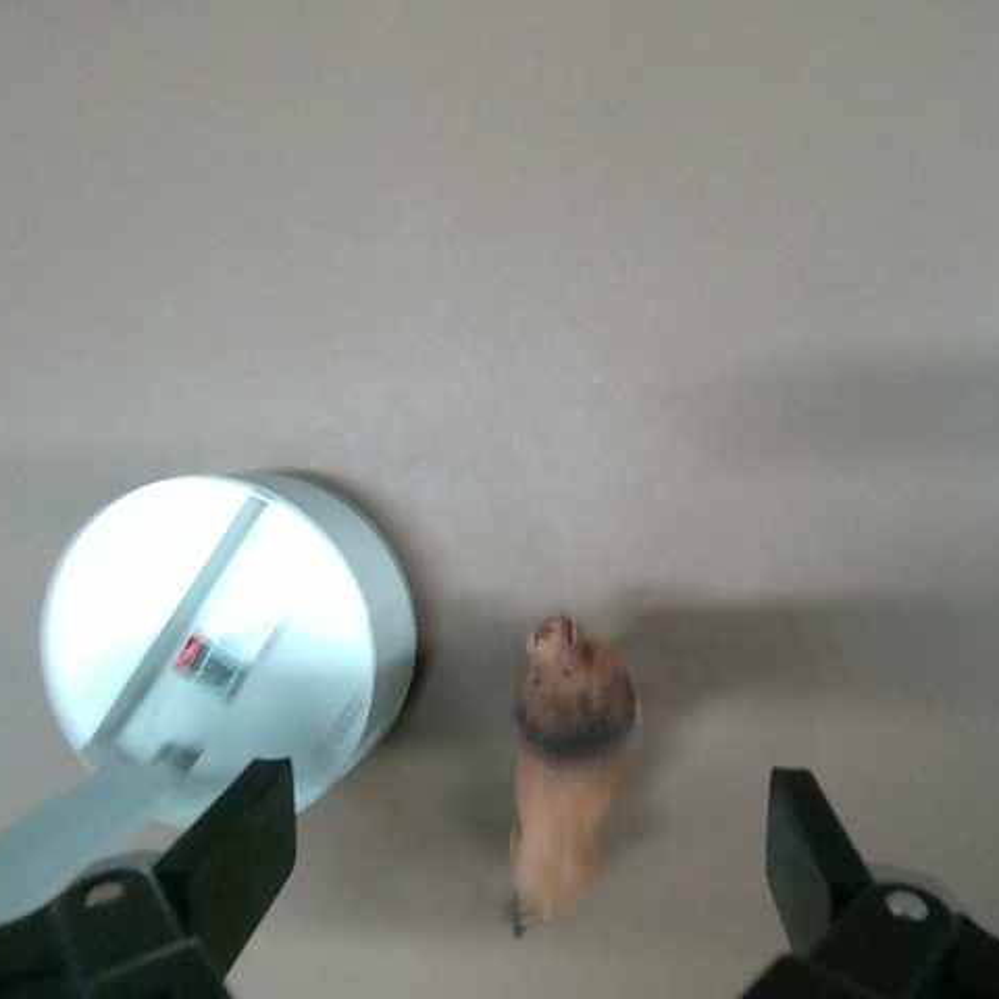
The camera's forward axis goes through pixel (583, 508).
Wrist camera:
- Express the location of the white disc relative to the camera as a 3D vector in cm, with the axes being x forward, y right, z up.
= 26.9, -12.0, -4.0
- What are the coordinates, in cm, of the lion statue in a camera-centered frame with axes x forward, y right, z up?
= 21.5, -0.3, -7.3
